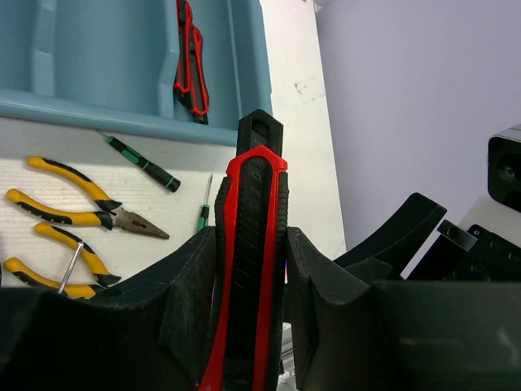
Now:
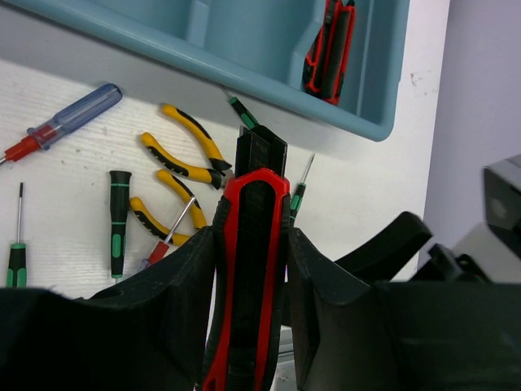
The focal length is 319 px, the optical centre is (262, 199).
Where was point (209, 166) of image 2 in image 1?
[97, 208]
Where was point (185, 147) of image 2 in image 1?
[64, 195]
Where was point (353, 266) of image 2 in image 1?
moved
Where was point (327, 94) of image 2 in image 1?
[203, 116]
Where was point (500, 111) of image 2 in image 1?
[378, 102]
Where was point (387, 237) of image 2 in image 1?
moved
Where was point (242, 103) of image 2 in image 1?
[120, 141]
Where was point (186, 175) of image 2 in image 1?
[70, 223]
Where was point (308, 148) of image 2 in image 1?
[203, 170]
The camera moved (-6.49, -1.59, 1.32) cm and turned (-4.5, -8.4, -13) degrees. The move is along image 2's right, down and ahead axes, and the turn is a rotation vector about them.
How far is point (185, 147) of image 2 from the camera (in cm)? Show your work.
Match in image 1: (64, 195)
Lens distortion: small
Corrected for the turn = (64, 195) rotated by (4.5, 8.4, 13) degrees = (130, 135)
Disparity in x = 130 - 185 = -55 px
Pixels from centre = 130 - 262 = -132 px
Depth = (focal length · move right - pixels from centre · move ahead) / disparity = (319 · (-6.49) - (-132) · 1.32) / (-55) = (-2070.31 - (-174.24)) / (-55) = -1896.07 / (-55) = 34.5 cm
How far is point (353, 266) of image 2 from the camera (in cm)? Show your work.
Match in image 1: it moved, so can't triangulate
Estimated depth ≈ 19.0 cm
